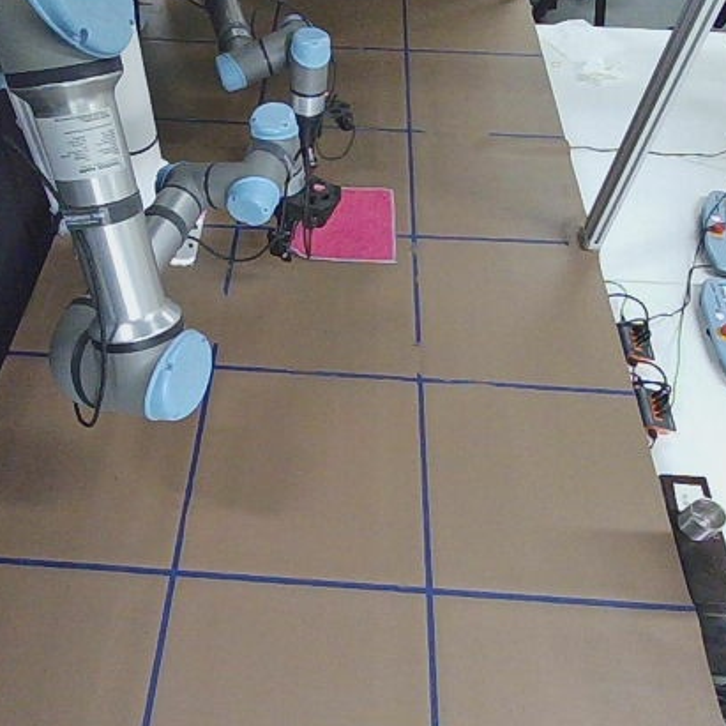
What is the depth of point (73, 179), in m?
0.679
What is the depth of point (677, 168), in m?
1.773
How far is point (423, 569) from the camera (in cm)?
102.6
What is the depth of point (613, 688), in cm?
92.9
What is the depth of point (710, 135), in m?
1.868
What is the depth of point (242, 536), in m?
1.061
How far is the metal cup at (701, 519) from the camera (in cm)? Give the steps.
Endpoints: (677, 519), (725, 519)
Physical size ~ 7.5 cm
Size in pixels = 725 - 677 = 48 px
Focal length ~ 650 px
Distance from the camera = focal length * physical size / size in pixels = 650 * 7.5 / 48 = 101.6 cm
